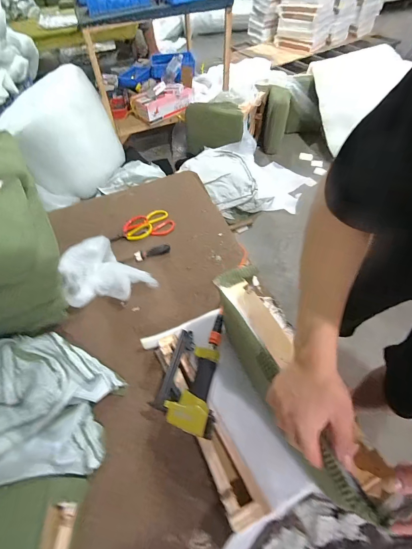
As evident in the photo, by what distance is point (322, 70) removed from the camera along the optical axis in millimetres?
1679

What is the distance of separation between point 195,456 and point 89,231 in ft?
2.59

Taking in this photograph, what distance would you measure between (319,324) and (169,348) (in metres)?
0.43

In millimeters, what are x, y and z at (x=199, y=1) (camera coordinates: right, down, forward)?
(-29, -1385, 1248)

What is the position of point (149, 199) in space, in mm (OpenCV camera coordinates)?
(-235, -312, 1082)

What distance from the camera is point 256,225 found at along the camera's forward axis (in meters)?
1.52

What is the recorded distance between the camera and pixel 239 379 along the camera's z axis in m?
0.66

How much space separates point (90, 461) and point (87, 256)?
51.9 cm

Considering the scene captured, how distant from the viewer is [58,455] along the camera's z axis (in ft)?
2.05

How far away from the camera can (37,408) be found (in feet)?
1.99

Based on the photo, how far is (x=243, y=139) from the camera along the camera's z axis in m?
1.61

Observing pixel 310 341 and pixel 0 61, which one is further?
pixel 0 61

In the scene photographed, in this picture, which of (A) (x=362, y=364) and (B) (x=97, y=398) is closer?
(B) (x=97, y=398)

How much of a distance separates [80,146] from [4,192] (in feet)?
4.02

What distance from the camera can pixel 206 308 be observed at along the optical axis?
0.84 metres

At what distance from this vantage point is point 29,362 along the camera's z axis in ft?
2.15

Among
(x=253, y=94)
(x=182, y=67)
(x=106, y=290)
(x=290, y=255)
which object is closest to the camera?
(x=106, y=290)

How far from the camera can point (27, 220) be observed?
0.57 meters

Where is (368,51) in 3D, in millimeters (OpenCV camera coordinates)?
(984, -1367, 1635)

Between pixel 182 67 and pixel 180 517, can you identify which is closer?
pixel 180 517

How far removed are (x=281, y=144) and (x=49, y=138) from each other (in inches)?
57.92

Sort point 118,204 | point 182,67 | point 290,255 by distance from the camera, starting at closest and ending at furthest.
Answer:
point 118,204 < point 290,255 < point 182,67

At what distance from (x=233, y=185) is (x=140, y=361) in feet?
3.46
